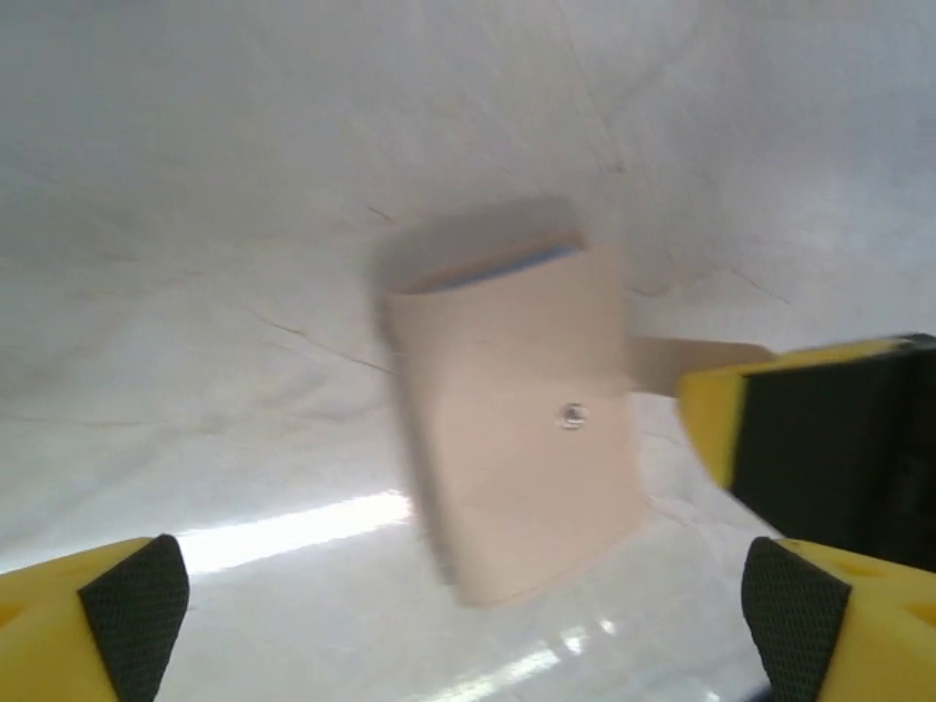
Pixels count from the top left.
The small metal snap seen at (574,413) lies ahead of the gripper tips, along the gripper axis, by 3.5 inches.
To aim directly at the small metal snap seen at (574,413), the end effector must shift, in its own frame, down.
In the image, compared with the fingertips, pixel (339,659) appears lower.
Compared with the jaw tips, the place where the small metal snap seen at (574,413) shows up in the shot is higher.
